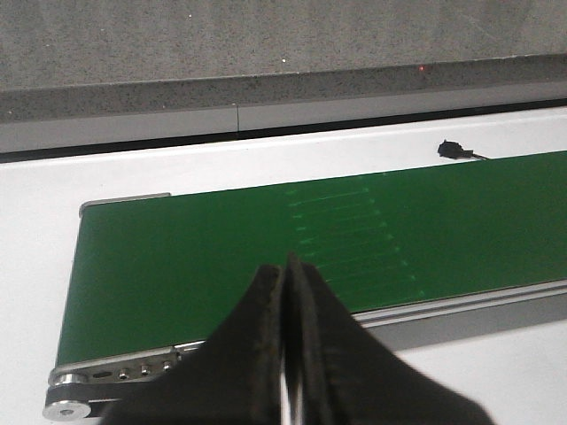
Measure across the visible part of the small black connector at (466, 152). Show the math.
Real size ≈ 5.7 cm
Endpoints: (439, 147), (482, 156)
Size in the image = √((482 - 439)² + (156 - 147)²) = 44 px
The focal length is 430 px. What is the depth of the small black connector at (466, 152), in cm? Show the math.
Depth = focal length · real size / size in the image = 430 · 5.7 / 44 = 55.7 cm
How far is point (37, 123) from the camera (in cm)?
51.7
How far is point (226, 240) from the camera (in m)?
0.368
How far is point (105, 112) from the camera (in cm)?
51.8
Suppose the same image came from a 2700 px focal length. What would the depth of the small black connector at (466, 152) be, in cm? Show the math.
Depth = focal length · real size / size in the image = 2700 · 5.7 / 44 = 349.8 cm
